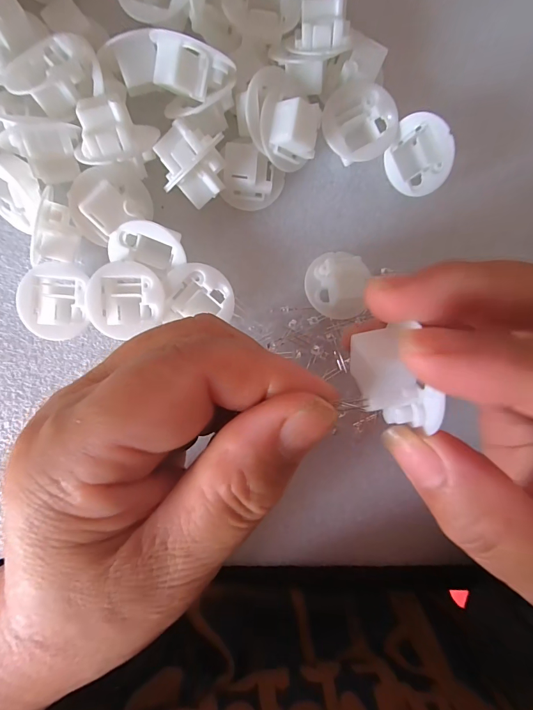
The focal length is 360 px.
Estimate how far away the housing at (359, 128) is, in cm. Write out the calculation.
Endpoints: (359, 81), (359, 162)
Real span ≈ 3.8 cm
Span in the image = 162 - 81 = 81 px
Distance from the camera = focal length · real span / span in the image = 360 · 3.8 / 81 = 16.9 cm
